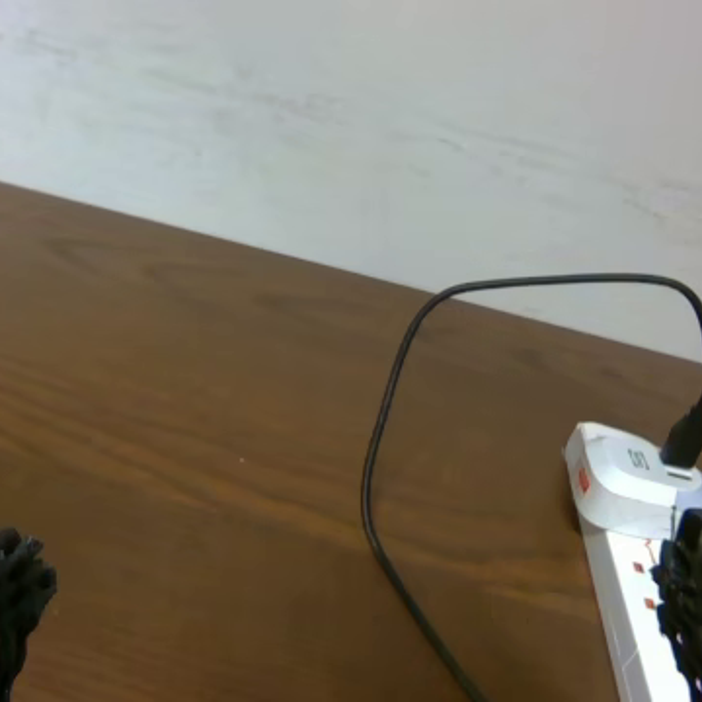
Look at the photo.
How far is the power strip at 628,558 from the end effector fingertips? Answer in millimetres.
282

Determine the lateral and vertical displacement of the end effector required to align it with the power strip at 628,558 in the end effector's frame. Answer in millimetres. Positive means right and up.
149, -161

